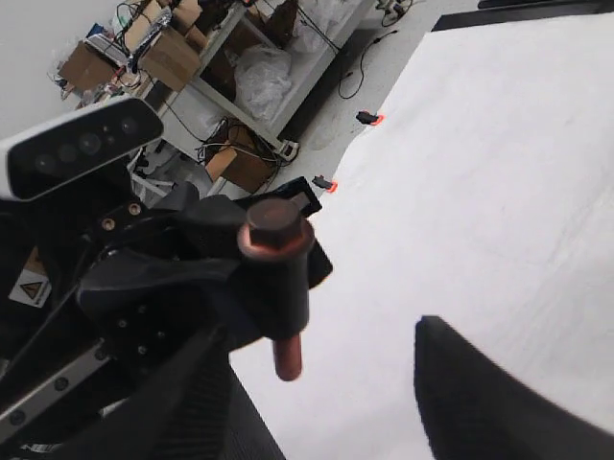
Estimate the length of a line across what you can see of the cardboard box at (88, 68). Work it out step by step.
Physical size ≈ 27.5 cm
Opposite edges: (74, 87), (99, 55)
Size in pixels = √((99 − 74)² + (87 − 55)²) = 41 px
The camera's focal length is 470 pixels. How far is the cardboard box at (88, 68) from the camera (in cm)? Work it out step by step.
Distance = focal length × physical size / size in pixels = 470 × 27.5 / 41 = 315.2 cm
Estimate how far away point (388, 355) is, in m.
0.479
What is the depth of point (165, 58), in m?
1.941
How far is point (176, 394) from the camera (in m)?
0.084
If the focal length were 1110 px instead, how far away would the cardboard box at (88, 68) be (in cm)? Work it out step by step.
Distance = focal length × physical size / size in pixels = 1110 × 27.5 / 41 = 744.5 cm
